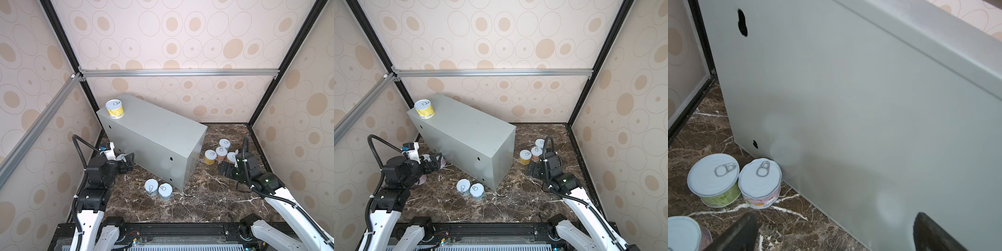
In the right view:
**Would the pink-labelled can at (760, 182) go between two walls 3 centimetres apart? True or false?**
false

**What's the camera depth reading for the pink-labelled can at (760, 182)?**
29.5 centimetres

